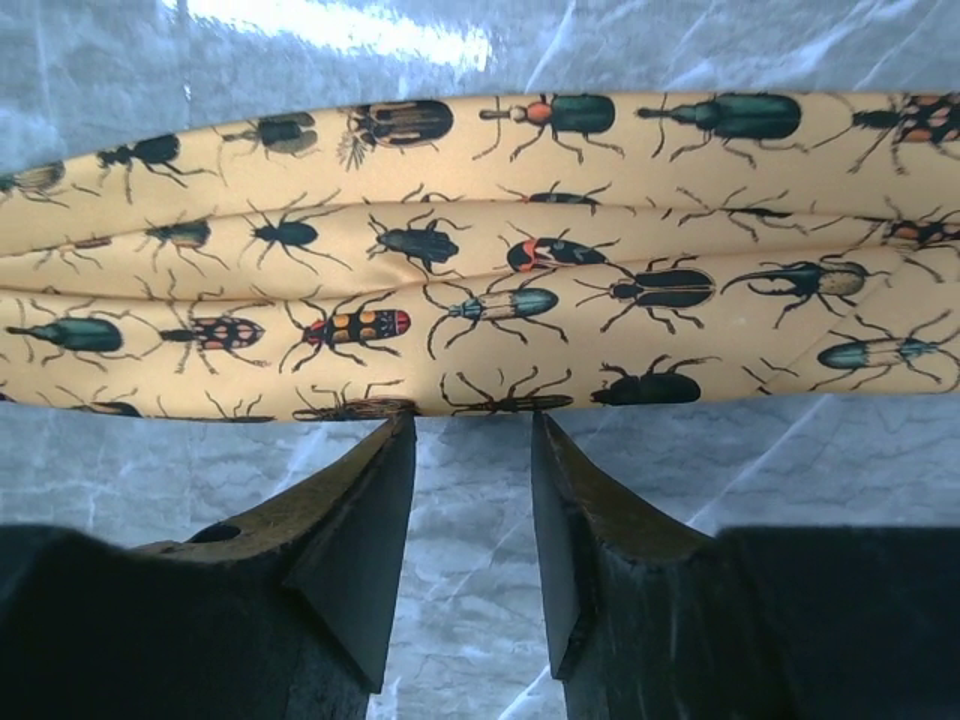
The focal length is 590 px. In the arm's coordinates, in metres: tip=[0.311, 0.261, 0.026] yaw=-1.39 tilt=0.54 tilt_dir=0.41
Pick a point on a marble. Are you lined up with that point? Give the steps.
Marble: pixel (98, 74)
Where the gripper would land: (472, 425)
Error right in the picture ≈ -0.093 m
Error up in the picture ≈ 0.084 m
Picture right, in the arm's axes = (cos(yaw), sin(yaw)) = (cos(-1.39), sin(-1.39)) = (0.180, -0.984)
Picture up, in the arm's axes = (-sin(yaw), cos(yaw)) = (0.984, 0.180)
Move = error right · picture right + error up · picture up = -0.093 · (0.180, -0.984) + 0.084 · (0.984, 0.180) = (0.066, 0.107) m
Goal = tip + move = (0.311, 0.261) + (0.066, 0.107) = (0.377, 0.368) m
Length of the move = √(0.066² + 0.107²) = 0.126 m
Lined up (within 0.02 m)? 0.126 ≥ 0.02, so no
